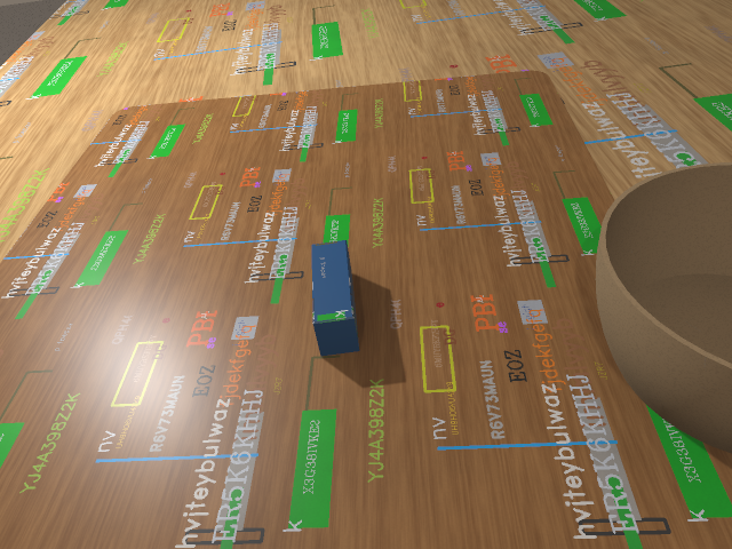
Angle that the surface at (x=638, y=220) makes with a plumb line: 8°
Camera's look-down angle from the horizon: 42°
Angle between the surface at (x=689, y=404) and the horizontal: 77°
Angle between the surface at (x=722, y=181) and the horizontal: 87°
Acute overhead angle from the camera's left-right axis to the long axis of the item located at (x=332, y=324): 85°
